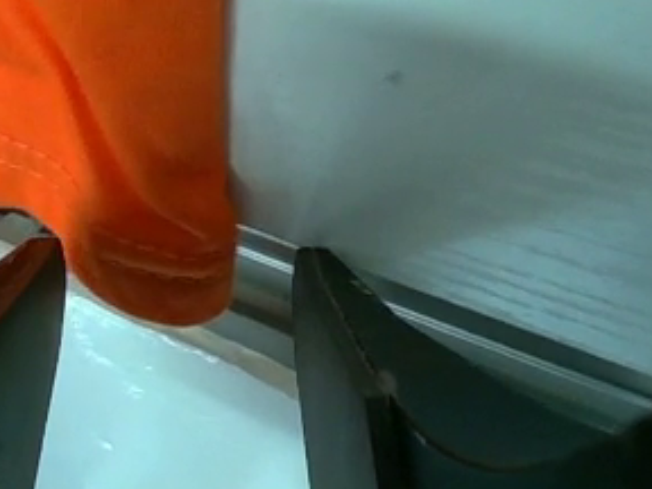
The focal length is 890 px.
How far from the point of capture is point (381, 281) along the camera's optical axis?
14.7 centimetres

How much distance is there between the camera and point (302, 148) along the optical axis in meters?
0.132

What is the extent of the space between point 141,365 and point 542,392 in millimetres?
94

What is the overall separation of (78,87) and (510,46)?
63 mm

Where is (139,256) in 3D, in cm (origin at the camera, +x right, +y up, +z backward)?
(-3.1, -0.2, -14.8)

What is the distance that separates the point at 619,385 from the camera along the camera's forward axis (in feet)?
0.458

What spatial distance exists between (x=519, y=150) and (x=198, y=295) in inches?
2.44

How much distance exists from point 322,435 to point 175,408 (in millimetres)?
99

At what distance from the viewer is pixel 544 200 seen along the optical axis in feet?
0.392

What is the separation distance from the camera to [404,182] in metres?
0.128

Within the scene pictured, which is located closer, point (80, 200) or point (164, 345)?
point (80, 200)

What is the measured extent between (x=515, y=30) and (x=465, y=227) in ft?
0.114

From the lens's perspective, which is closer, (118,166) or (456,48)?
(456,48)

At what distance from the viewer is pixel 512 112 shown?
0.364 ft

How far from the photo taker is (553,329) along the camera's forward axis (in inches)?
5.40

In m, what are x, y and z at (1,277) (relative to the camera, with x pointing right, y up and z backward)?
(-0.045, -0.005, -0.120)

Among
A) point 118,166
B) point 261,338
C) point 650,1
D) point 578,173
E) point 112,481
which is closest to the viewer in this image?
point 650,1

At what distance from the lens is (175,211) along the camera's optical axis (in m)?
0.140

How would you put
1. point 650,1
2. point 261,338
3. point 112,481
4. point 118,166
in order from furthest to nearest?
point 112,481
point 261,338
point 118,166
point 650,1

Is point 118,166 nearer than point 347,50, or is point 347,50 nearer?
point 347,50

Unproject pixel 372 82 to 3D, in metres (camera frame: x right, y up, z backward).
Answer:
(0.006, 0.021, -0.117)

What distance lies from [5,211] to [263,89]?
0.292 feet

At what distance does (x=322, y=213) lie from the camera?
0.141m
